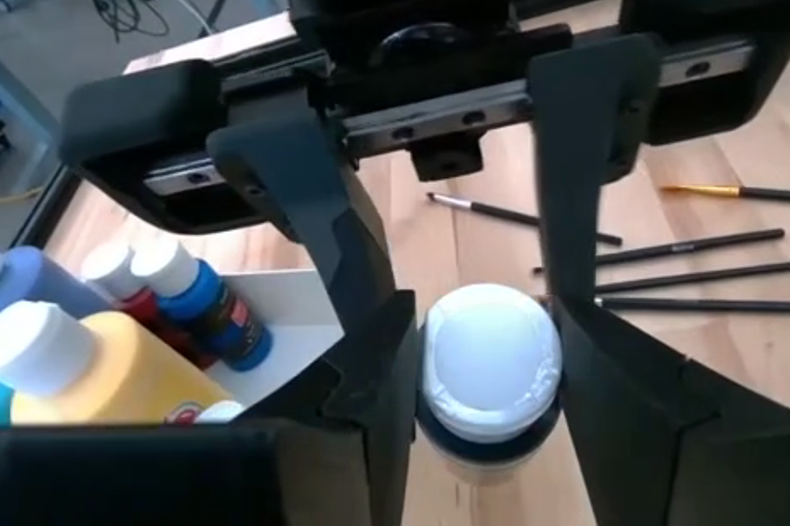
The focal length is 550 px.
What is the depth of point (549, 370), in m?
0.096
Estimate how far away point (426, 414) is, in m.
0.099
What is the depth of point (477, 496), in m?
0.262
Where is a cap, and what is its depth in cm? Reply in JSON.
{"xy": [486, 360], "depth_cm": 9.8}
